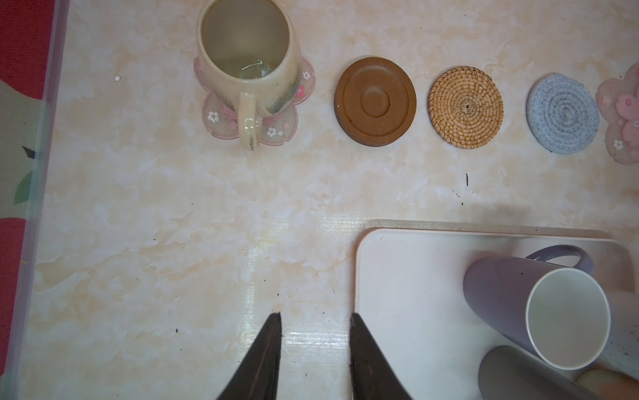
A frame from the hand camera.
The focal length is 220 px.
- Which of the two, the dark brown disc at [376, 99] or the beige cup, is further from the camera?
- the dark brown disc
- Distance between the lavender mug at [542, 302] and the pink flower coaster at [278, 125] please
Round it.
- 0.37m
- Judging by the image, how wide do you think the dark brown disc at [376, 99] is? Round it.
- 0.11m
